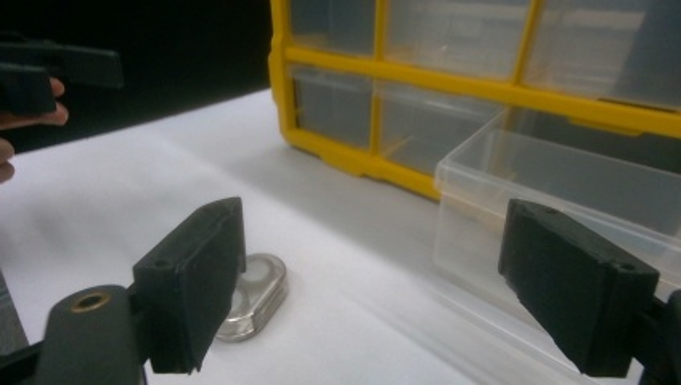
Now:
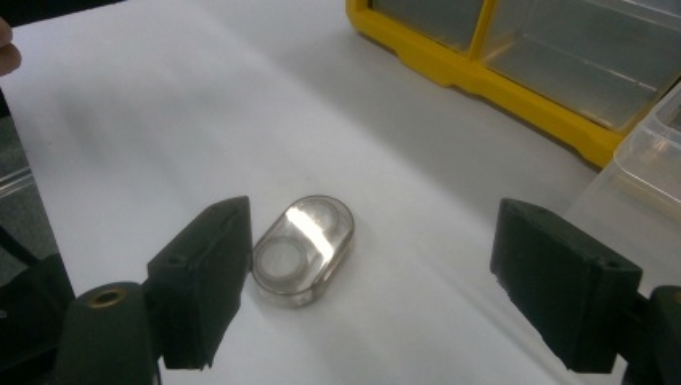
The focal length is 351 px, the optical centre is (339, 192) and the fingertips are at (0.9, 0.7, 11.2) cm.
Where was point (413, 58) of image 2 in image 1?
[333, 159]
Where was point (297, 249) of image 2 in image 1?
[240, 292]
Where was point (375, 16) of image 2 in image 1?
[302, 133]
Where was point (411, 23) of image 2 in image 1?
[329, 135]
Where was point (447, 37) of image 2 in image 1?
[355, 143]
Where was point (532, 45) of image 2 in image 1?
[418, 144]
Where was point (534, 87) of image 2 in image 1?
[421, 169]
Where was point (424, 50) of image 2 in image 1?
[339, 152]
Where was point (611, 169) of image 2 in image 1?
[443, 198]
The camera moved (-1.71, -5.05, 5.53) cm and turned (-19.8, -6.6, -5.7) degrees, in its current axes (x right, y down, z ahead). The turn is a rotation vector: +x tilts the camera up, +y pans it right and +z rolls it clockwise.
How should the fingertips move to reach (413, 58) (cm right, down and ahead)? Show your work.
In image 1: (333, 159)
Lens distortion: small
Corrected for the turn = (333, 159) rotated by (19.8, 6.6, 5.7) degrees = (386, 28)
Shift in y = 28 - 58 = -30 px
Pixels from centre = 28 - 192 = -164 px
Depth = (focal length * move down - pixels from centre * move ahead) / shift = (351 * (-5.05) - (-164) * 5.53) / (-30) = (-1772.55 - (-906.92)) / (-30) = -865.63 / (-30) = 28.9 cm
Right of the camera = (x - centre x) * depth / focal length = (413 - 339) * 28.9 / 351 = 6.1 cm
Down from the camera = (y - centre y) * depth / focal length = (58 - 192) * 28.9 / 351 = -11.0 cm
From the fingertips = (right, down, depth) - fingertips = (6.1, -11.0, 28.9) - (0.9, 0.7, 11.2) = (5.2, -11.7, 17.7) cm
Between the fingers? no
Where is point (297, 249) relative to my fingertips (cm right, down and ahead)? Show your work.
In image 1: (240, 292)
Lens distortion: small
Corrected for the turn = (240, 292) rotated by (19.8, 6.6, 5.7) degrees = (282, 160)
Shift in y = 160 - 249 = -89 px
Pixels from centre = 160 - 192 = -32 px
Depth = (focal length * move down - pixels from centre * move ahead) / shift = (351 * (-5.05) - (-32) * 5.53) / (-89) = (-1772.55 - (-176.96)) / (-89) = -1595.59 / (-89) = 17.9 cm
Right of the camera = (x - centre x) * depth / focal length = (297 - 339) * 17.9 / 351 = -2.1 cm
Down from the camera = (y - centre y) * depth / focal length = (249 - 192) * 17.9 / 351 = 2.9 cm
From the fingertips = (right, down, depth) - fingertips = (-2.1, 2.9, 17.9) - (0.9, 0.7, 11.2) = (-3.0, 2.2, 6.7) cm
Between the fingers? no
